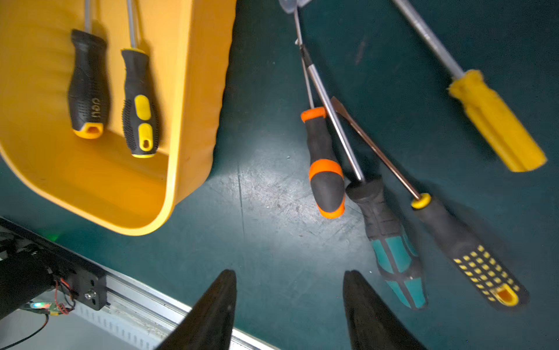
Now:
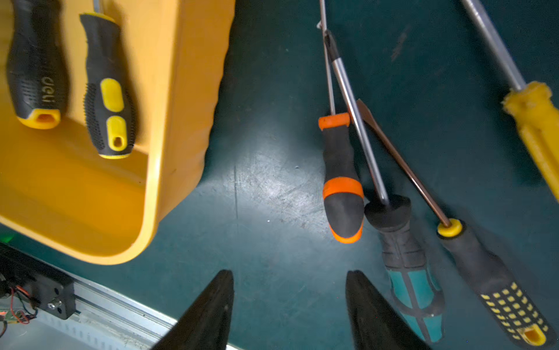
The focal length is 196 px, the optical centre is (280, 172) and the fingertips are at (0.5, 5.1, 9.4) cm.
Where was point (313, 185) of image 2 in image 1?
[303, 172]
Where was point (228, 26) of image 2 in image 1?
[228, 48]
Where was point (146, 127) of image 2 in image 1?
[167, 133]
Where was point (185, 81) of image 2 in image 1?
[196, 88]
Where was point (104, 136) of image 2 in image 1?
[136, 139]
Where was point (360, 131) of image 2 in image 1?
[334, 121]
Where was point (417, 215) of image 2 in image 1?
[393, 192]
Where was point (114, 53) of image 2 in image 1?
[144, 76]
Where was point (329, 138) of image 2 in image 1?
[310, 127]
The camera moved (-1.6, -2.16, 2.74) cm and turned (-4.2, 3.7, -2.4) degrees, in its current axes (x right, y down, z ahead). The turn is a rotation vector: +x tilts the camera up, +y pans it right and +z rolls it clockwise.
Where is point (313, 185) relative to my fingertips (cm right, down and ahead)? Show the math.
Match in image 1: (303, 172)
Lens distortion: small
With the camera's turn undone = (303, 172) rotated by (4.2, -3.7, 2.4) degrees = (291, 158)
Disparity in y = 158 - 185 = -27 px
Pixels from centre = 158 - 172 = -14 px
Depth = (focal length · move down - pixels from centre · move ahead) / disparity = (196 · (-2.16) - (-14) · 2.74) / (-27) = (-423.36 - (-38.36)) / (-27) = -385 / (-27) = 14.3 cm
Right of the camera = (x - centre x) · depth / focal length = (313 - 280) · 14.3 / 196 = 2.4 cm
Down from the camera = (y - centre y) · depth / focal length = (185 - 172) · 14.3 / 196 = 0.9 cm
Offset = (right, down, depth) - fingertips = (2.4, 0.9, 14.3) - (0.5, 5.1, 9.4) = (1.9, -4.2, 4.9) cm
Would closing now pinch that exact spot? no
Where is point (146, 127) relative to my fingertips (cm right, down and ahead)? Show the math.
Match in image 1: (167, 133)
Lens distortion: small
With the camera's turn undone = (167, 133) rotated by (4.2, -3.7, 2.4) degrees = (149, 111)
Disparity in y = 111 - 127 = -16 px
Pixels from centre = 111 - 172 = -61 px
Depth = (focal length · move down - pixels from centre · move ahead) / disparity = (196 · (-2.16) - (-61) · 2.74) / (-16) = (-423.36 - (-167.14)) / (-16) = -256.22 / (-16) = 16.0 cm
Right of the camera ≈ -11.0 cm
Down from the camera ≈ -3.4 cm
Offset = (right, down, depth) - fingertips = (-11.0, -3.4, 16.0) - (0.5, 5.1, 9.4) = (-11.5, -8.5, 6.6) cm
Would closing now pinch that exact spot? no
